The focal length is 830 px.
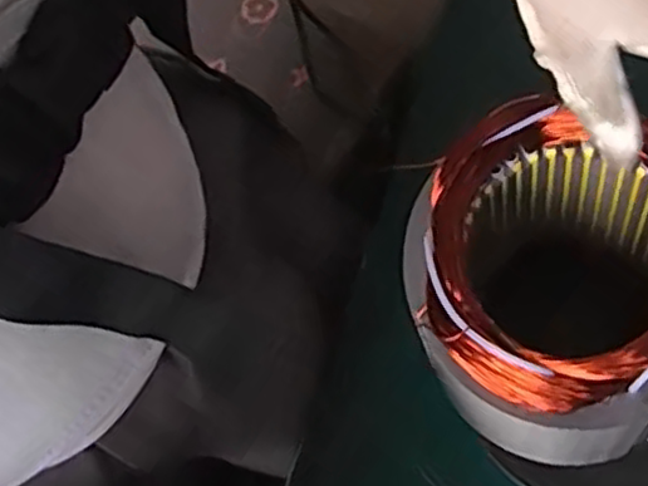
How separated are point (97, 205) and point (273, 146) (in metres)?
0.25

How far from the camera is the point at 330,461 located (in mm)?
528

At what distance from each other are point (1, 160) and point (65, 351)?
0.08 meters

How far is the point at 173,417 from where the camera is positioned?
1.299 feet

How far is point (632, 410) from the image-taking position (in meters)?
0.34

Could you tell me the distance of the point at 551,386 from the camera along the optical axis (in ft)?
1.07

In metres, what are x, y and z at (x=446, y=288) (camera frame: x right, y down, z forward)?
(0.052, 0.019, 0.344)

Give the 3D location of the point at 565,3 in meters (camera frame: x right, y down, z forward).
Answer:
(0.087, -0.087, 0.284)

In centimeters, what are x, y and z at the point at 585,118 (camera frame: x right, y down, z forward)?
(10.4, -4.9, 31.6)

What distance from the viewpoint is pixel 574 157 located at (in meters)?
0.39

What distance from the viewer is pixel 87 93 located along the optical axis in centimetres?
32.2

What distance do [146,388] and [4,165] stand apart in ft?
0.43

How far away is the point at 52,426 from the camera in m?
0.35

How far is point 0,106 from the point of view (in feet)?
0.96

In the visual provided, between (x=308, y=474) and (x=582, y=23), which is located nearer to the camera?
(x=582, y=23)

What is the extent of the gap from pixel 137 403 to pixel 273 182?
208mm

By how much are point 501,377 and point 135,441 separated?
16.2 cm

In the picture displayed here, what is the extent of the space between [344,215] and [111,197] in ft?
1.14

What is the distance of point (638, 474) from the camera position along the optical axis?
1.476 feet
